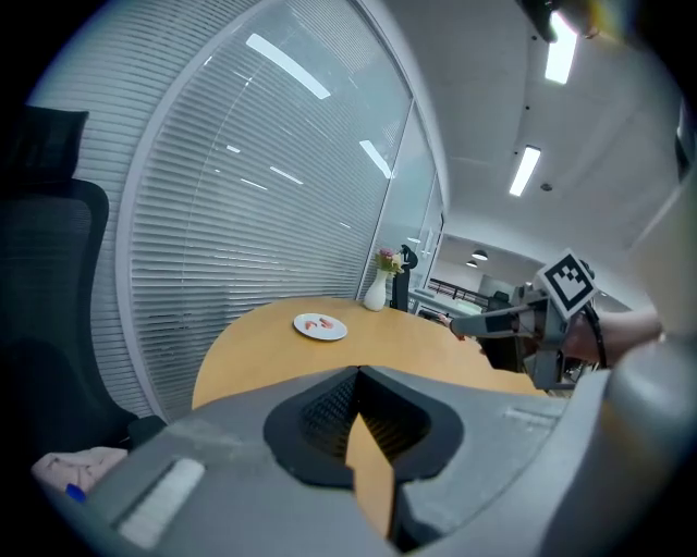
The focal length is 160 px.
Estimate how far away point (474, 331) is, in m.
0.179
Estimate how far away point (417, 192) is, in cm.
143.3
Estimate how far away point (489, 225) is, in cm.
275.1
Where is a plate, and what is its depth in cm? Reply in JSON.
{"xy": [320, 325], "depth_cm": 49.3}
